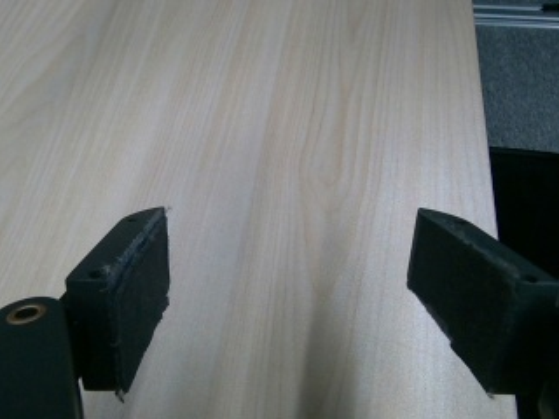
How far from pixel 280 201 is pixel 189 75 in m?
0.10

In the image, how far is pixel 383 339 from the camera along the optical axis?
14.6cm

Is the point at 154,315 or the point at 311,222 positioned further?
the point at 311,222

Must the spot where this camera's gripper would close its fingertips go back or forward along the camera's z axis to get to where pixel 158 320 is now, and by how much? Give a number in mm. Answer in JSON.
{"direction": "back", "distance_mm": 23}

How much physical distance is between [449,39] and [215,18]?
5.48 inches

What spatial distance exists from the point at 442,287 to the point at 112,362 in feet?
0.24

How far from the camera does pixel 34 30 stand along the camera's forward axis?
9.45 inches

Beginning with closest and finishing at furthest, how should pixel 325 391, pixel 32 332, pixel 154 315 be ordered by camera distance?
pixel 32 332
pixel 154 315
pixel 325 391

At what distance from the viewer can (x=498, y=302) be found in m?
0.07

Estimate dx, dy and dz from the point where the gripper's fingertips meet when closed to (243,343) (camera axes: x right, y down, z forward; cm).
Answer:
(-1.7, 4.5, 3.3)

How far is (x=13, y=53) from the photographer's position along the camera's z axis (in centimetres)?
23.0

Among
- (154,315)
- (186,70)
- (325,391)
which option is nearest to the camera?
(154,315)

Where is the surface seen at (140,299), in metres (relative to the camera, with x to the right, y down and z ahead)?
(-0.030, 0.019, 0.080)

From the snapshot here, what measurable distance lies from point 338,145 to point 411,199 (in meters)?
0.04

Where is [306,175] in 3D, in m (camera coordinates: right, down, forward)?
(0.012, -0.016, 0.181)

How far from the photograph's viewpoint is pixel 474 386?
0.14 meters

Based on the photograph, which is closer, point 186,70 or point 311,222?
point 311,222

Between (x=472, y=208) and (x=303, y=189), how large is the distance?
0.07m

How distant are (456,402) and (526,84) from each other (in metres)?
1.12

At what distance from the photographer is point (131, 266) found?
7.5cm

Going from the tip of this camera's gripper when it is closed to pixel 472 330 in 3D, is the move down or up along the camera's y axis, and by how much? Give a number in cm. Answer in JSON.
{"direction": "down", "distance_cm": 1.8}

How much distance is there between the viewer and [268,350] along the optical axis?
14.6 cm

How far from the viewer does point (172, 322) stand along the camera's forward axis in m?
0.15

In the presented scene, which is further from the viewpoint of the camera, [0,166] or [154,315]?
[0,166]

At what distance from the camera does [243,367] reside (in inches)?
5.64

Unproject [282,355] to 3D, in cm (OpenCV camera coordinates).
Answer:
(0.1, 5.6, 14.5)

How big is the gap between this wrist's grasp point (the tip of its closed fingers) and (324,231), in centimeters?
5.6
